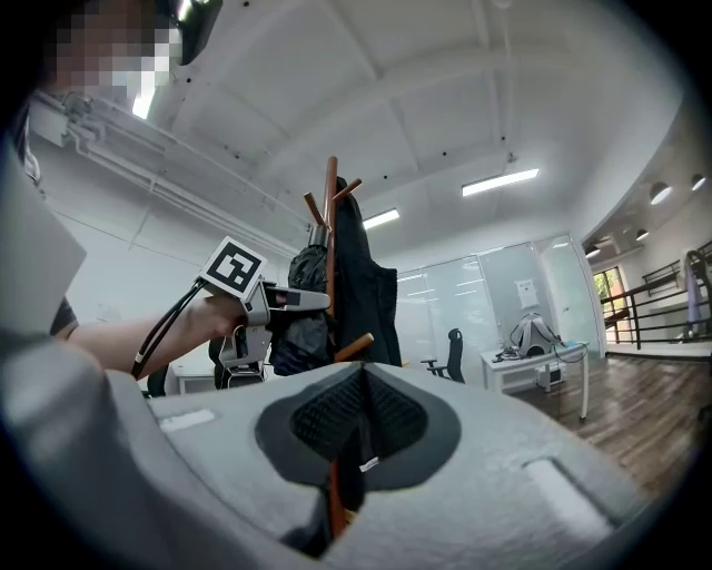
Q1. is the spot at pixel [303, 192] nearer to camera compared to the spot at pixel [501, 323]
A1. No.

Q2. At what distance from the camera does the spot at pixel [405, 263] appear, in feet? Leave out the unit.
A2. 12

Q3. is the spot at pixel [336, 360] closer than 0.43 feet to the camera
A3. No.

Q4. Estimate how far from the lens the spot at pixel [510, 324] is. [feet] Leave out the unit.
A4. 7

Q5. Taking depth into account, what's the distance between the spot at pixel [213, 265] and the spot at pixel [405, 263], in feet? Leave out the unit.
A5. 12

